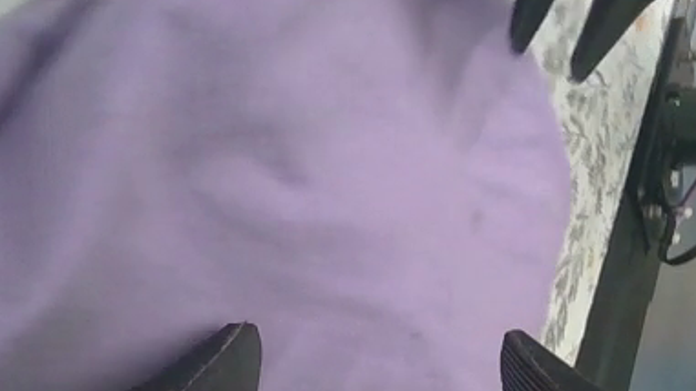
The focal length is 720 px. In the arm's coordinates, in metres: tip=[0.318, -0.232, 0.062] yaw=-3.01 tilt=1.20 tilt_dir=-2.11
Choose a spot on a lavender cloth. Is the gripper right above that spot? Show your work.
Lavender cloth: pixel (262, 114)
Spot straight below the gripper: (275, 331)
Offset right in the image ~ -0.009 m
Offset up in the image ~ 0.048 m
Image right, in the arm's axes = (cos(yaw), sin(yaw)) = (cos(-3.01), sin(-3.01)) = (-0.991, -0.131)
Image up, in the arm's axes = (-sin(yaw), cos(yaw)) = (0.131, -0.991)
Move = offset right * image right + offset up * image up = -0.009 * (-0.991, -0.131) + 0.048 * (0.131, -0.991) = (0.015, -0.046) m
Goal = tip + move = (0.318, -0.232) + (0.015, -0.046) = (0.333, -0.278) m
Distance to move = sqrt(0.015**2 + (-0.046)**2) = 0.048 m
Lined up (within 0.02 m)? 0.048 >= 0.02, so no
